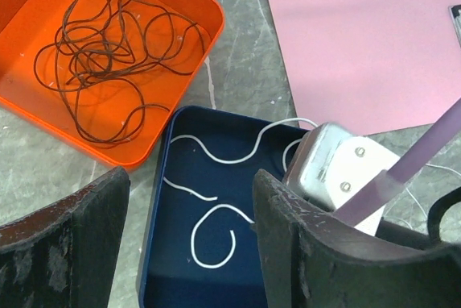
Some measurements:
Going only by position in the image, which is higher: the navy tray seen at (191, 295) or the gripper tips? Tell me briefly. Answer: In the image, the gripper tips appear higher than the navy tray seen at (191, 295).
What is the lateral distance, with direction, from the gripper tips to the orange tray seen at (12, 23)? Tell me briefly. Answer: From here, 185mm to the left.
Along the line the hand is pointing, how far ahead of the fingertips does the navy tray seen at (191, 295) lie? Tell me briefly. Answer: Around 7mm to go.
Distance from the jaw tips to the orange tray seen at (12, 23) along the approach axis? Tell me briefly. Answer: 214mm in the pointing direction.
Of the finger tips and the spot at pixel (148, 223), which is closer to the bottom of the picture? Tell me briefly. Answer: The spot at pixel (148, 223) is nearer the bottom of the picture than the finger tips.
